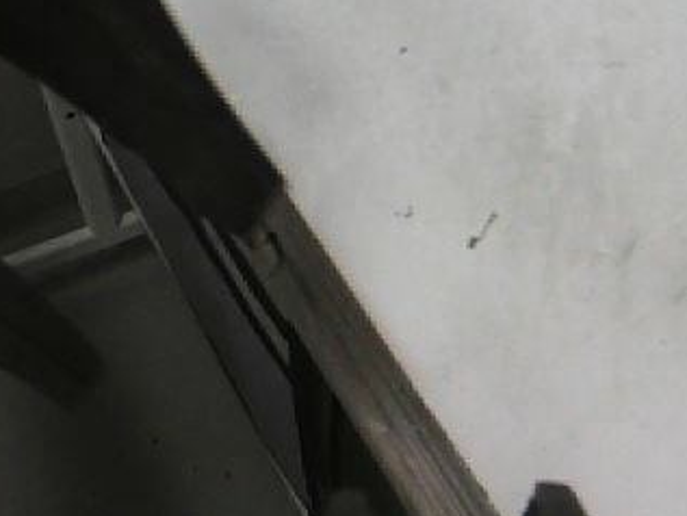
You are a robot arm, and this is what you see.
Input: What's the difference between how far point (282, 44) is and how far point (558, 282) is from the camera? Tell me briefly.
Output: Around 76 millimetres deeper.
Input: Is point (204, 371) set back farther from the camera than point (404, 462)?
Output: yes
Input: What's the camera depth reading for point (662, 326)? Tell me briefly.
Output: Close to 242 millimetres.
